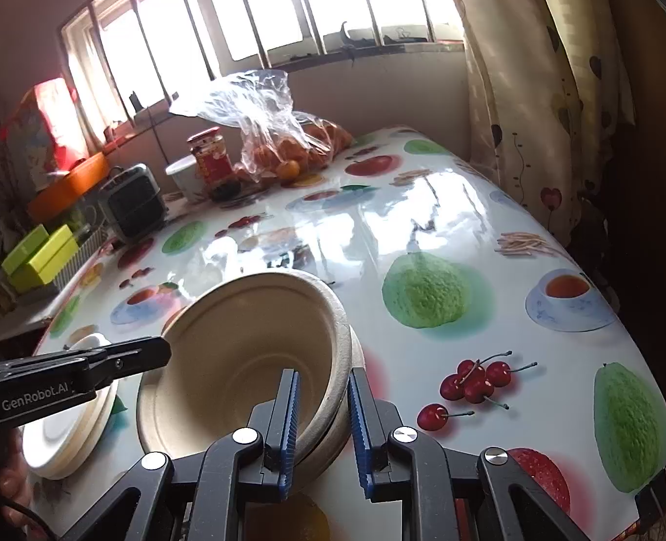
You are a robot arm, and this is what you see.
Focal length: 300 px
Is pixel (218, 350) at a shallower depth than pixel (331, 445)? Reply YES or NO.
NO
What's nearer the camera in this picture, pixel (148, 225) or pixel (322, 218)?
Pixel (322, 218)
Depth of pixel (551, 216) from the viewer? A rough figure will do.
433 millimetres
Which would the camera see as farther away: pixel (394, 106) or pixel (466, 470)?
Pixel (394, 106)
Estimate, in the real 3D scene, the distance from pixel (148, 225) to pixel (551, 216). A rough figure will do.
755 millimetres
